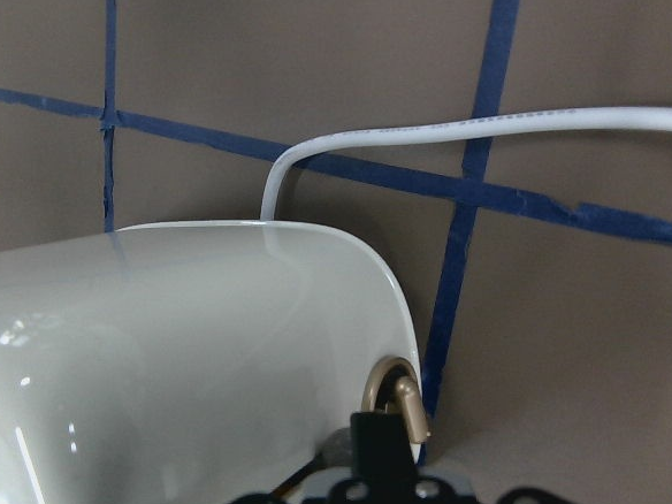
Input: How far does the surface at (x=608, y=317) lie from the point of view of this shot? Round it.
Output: About 20 cm.
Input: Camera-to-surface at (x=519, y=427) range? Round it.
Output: About 22 cm.
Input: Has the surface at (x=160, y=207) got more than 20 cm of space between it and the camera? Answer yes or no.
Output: Yes.
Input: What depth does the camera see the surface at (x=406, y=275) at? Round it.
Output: About 24 cm.
